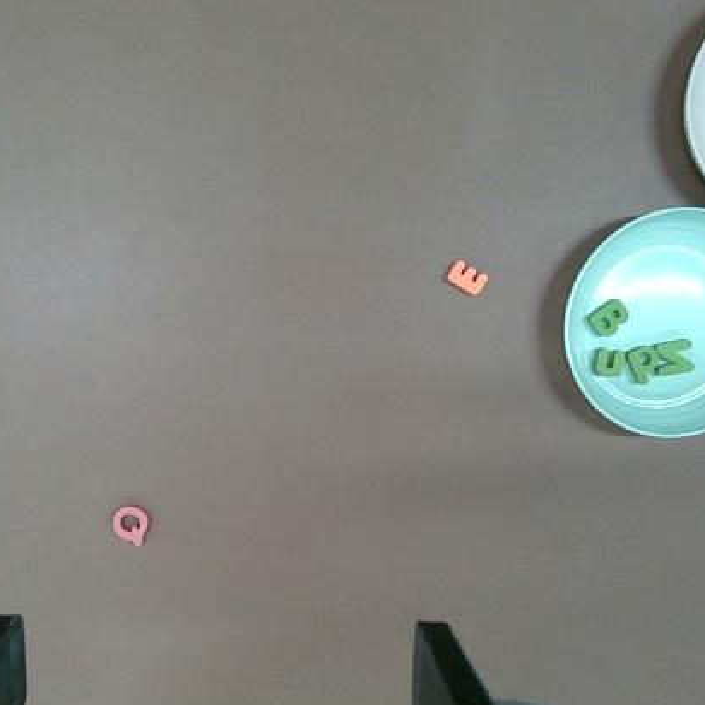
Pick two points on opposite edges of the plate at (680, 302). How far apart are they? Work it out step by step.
Physical size ~ 19.8 cm
Opposite edges: (678, 209), (678, 437)
Size in pixels = 437 - 209 = 228 px
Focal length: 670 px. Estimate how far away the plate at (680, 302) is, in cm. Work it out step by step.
Distance = focal length * physical size / size in pixels = 670 * 19.8 / 228 = 58.2 cm
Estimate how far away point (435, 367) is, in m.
0.604
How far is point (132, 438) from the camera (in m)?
0.614
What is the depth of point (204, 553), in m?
0.627
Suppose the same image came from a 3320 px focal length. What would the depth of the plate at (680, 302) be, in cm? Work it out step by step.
Distance = focal length * physical size / size in pixels = 3320 * 19.8 / 228 = 288.3 cm
